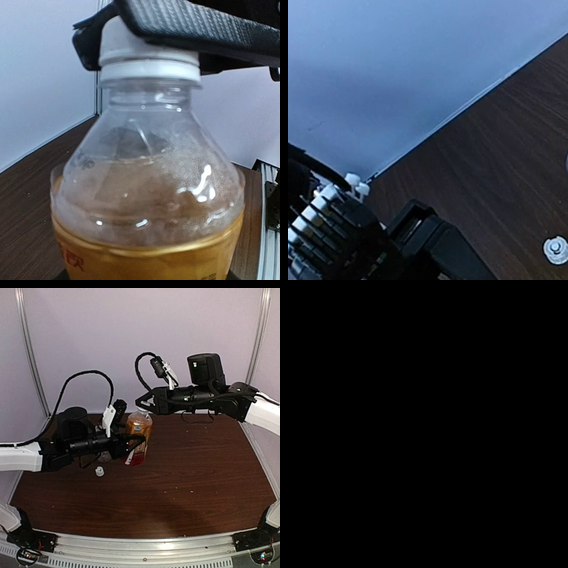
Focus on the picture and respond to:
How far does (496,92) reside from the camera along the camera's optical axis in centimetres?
71.5

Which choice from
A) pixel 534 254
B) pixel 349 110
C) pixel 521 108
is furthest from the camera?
pixel 349 110

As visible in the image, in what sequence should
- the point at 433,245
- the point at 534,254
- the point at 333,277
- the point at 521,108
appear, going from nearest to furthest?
1. the point at 333,277
2. the point at 433,245
3. the point at 534,254
4. the point at 521,108

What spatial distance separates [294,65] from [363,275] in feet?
1.726

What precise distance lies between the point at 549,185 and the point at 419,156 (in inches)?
10.97

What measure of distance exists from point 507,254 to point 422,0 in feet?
1.512

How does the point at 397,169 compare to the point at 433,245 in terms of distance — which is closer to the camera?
the point at 433,245

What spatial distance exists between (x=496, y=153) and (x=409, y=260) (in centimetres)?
45.5

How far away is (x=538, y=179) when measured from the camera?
0.539 meters

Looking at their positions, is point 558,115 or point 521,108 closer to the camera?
point 558,115

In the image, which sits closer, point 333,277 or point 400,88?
point 333,277

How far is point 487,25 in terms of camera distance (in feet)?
2.340

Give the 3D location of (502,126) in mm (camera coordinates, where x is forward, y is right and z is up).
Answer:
(650, 136, 25)

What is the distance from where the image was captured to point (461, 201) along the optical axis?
591 millimetres

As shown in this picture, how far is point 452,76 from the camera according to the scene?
0.745 meters

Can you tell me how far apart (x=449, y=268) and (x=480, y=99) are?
23.13 inches

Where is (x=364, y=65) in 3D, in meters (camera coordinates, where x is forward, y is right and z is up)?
(0.664, -0.120, 0.137)

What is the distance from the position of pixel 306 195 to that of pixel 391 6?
0.491 metres

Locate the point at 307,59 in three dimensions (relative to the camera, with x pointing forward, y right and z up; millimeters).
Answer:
(618, -217, 138)

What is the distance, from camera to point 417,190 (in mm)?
660

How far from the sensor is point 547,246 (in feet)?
1.445

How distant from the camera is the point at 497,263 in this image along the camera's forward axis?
1.600ft

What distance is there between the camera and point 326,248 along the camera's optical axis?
15.7cm
